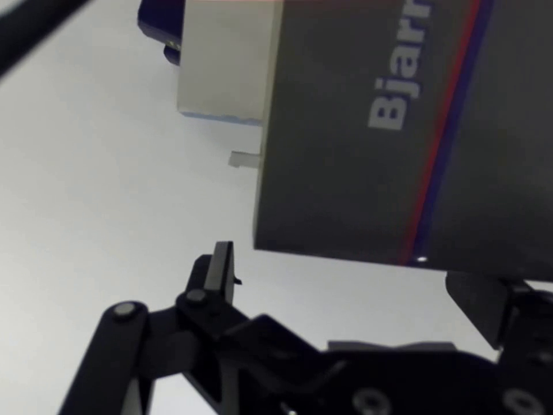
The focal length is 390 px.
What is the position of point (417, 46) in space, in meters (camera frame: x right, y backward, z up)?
(0.035, -0.099, 0.040)

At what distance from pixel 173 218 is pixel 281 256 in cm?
6.2

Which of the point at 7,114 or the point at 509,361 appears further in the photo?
the point at 7,114

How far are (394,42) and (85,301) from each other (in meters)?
0.202

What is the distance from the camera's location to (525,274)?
0.116 metres

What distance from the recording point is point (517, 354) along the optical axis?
0.286ft

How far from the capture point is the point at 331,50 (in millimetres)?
99

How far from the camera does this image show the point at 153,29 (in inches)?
5.71

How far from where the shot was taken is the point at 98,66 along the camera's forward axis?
19.8cm

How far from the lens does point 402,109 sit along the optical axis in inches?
4.02

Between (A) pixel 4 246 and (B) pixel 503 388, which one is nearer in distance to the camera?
(B) pixel 503 388

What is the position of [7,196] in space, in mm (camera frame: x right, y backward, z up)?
(-145, -206, 6)

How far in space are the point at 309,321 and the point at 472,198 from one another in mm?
135

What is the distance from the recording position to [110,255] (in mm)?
213

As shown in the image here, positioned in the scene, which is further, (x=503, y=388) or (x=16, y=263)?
(x=16, y=263)

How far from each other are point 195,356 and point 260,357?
3.4cm

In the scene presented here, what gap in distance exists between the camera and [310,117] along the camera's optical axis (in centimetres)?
10.3

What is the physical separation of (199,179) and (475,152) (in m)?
0.138

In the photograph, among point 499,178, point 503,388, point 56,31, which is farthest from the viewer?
point 56,31

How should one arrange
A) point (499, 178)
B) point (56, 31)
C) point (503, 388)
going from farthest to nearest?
point (56, 31) > point (499, 178) > point (503, 388)

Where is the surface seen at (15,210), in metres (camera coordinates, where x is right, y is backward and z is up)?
(-0.141, -0.208, -0.001)

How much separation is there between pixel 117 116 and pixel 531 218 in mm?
184

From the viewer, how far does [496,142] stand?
0.344 feet
